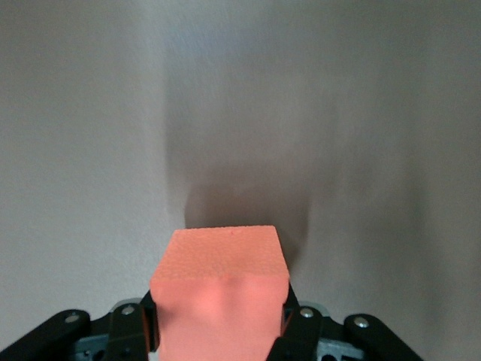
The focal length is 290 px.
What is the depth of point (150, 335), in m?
0.121
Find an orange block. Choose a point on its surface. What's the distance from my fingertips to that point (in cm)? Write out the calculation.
Where the fingertips would meet: at (224, 294), depth ≈ 16.4 cm
Orange block: at (219, 282), depth ≈ 12.0 cm
Ahead = object depth - fingertip depth = 12.0 - 16.4 = -4.4 cm
Right of the fingertips ≈ 0.1 cm
Down from the fingertips ≈ -2.2 cm
Straight-line distance = √(ahead² + right² + down²) = √((-4.4)² + 0.1² + (-2.2)²) = 4.9 cm
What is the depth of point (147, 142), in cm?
17.4
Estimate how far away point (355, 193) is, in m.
0.180
